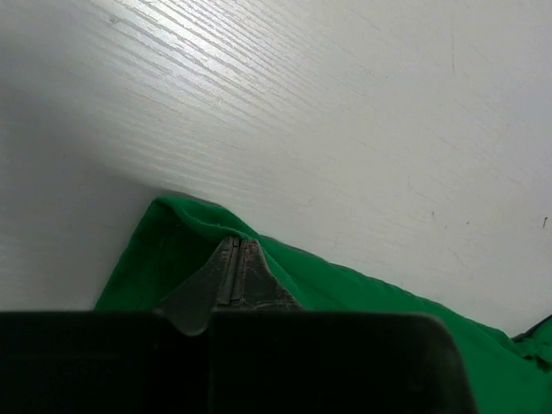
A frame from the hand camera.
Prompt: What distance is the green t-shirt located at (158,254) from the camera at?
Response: ~6.8in

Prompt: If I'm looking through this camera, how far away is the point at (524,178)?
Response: ~10.9in

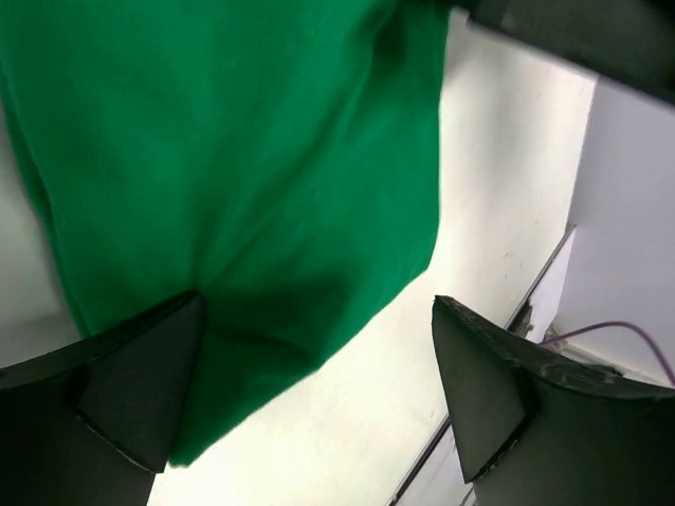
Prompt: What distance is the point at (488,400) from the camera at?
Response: ~3.8in

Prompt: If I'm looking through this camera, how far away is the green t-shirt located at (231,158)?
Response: ~5.1in

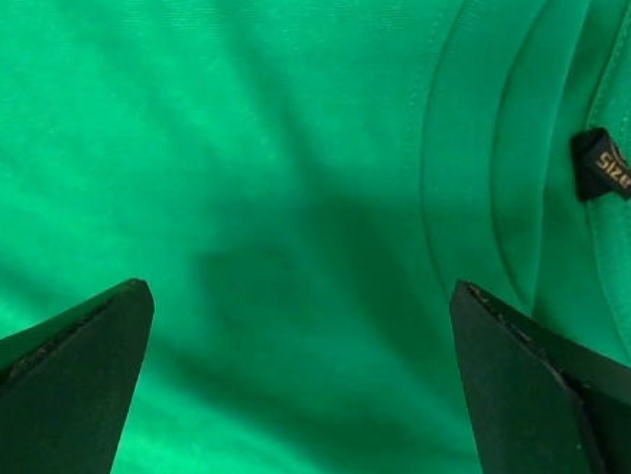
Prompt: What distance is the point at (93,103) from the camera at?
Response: ~6.2in

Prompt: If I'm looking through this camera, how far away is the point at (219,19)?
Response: ~5.6in

